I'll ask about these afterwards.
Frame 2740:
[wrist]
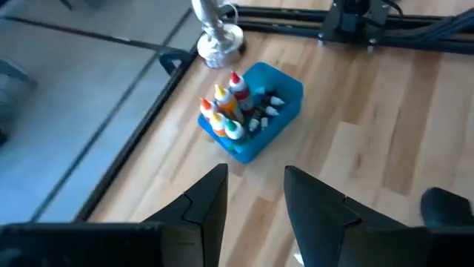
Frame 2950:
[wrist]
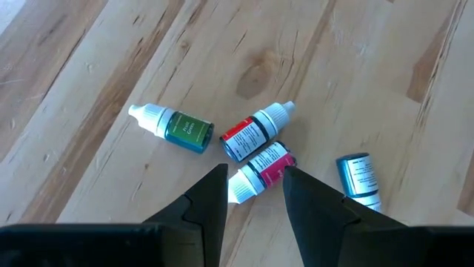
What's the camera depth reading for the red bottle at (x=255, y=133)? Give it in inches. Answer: ~5.4 in
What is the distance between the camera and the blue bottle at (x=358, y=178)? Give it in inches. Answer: ~5.5 in
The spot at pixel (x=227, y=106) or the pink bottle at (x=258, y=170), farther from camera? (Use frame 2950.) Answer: the spot at pixel (x=227, y=106)
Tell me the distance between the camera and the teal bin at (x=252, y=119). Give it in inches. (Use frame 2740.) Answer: ~19.9 in
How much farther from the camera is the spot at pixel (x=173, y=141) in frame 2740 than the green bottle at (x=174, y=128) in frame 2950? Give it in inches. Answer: 16.6 in
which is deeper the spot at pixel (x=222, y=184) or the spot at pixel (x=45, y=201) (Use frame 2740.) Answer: the spot at pixel (x=45, y=201)
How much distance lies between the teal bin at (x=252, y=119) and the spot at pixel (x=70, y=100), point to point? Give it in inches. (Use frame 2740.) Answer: ~92.7 in
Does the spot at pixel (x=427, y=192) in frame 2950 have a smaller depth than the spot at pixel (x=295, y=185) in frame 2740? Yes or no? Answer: no
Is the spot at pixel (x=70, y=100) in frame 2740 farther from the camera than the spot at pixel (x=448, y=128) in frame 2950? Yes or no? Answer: yes
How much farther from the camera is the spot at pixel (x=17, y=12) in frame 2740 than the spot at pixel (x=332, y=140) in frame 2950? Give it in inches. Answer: 132.0 in
